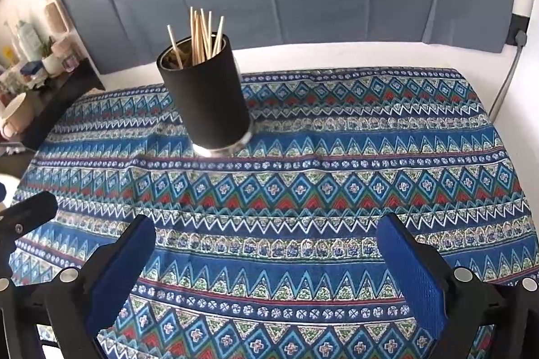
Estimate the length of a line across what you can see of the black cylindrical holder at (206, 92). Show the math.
Real size ≈ 9.8 cm
Edge pixels: (175, 107), (241, 89)
Apparent size = √((241 - 175)² + (107 - 89)²) = 68 px
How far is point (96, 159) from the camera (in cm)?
49.3
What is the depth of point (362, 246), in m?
0.304
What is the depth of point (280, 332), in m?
0.252
